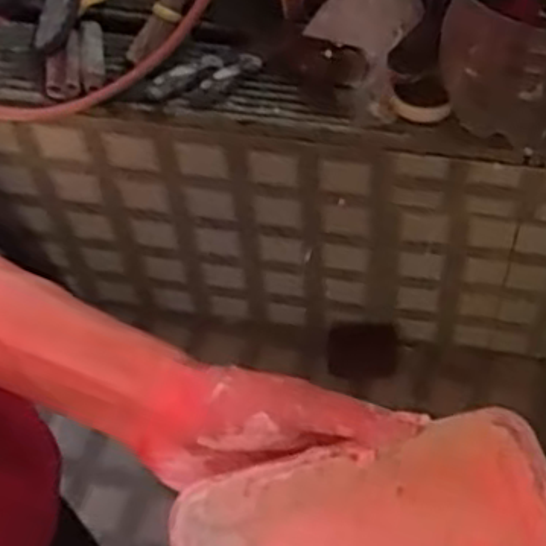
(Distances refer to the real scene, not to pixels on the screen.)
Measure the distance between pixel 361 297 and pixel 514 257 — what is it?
27.1 centimetres

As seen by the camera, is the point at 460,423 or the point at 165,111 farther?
the point at 165,111

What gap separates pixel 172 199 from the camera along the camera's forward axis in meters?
1.381

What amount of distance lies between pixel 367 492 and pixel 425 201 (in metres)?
0.854

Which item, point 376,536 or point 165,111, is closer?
point 376,536

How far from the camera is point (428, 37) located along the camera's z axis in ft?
3.904

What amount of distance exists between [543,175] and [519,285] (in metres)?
0.262

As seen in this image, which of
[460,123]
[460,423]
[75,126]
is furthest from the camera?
[75,126]

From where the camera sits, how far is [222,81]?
4.033 feet

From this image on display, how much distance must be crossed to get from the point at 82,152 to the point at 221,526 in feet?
3.126

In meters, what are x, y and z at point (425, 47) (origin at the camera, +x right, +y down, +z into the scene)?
(0.190, -0.282, 1.156)

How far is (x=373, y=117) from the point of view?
1196mm

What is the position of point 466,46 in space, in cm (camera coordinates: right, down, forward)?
(22.5, -26.5, 107.3)

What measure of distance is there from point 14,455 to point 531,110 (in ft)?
2.434

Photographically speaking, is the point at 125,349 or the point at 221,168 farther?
the point at 221,168

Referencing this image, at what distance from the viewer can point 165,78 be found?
1222mm

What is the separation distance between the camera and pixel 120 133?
127.0 centimetres

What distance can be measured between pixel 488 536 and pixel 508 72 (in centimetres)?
72.9

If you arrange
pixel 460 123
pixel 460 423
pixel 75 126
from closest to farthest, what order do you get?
pixel 460 423 → pixel 460 123 → pixel 75 126

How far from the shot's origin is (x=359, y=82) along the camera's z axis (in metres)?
1.188

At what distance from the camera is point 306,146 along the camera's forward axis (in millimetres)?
1225

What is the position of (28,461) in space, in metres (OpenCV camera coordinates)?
(-0.136, 0.105, 0.547)

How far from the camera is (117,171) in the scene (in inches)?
53.05
